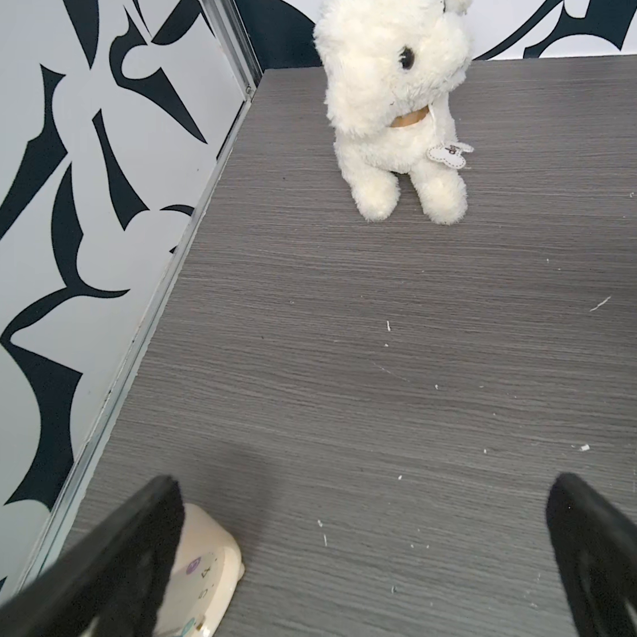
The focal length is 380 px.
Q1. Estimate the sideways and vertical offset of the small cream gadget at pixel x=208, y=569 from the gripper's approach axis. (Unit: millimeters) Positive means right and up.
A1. (-96, -179)

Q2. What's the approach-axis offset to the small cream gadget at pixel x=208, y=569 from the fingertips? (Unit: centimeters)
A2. 8.0

